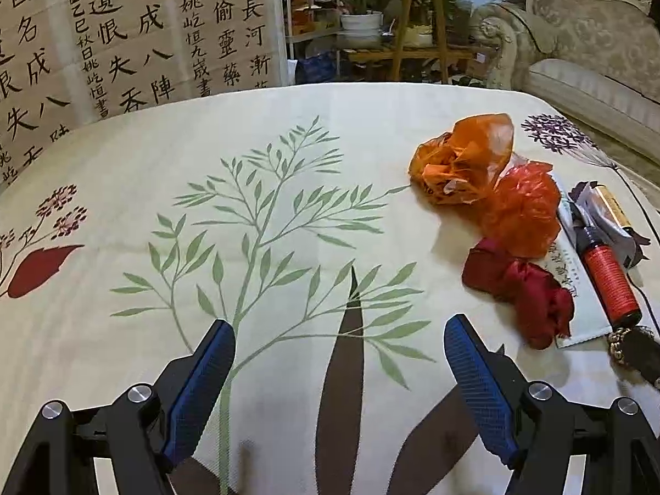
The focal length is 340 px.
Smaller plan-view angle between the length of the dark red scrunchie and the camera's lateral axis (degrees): 65°
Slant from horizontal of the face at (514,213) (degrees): 70°
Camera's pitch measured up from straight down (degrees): 45°
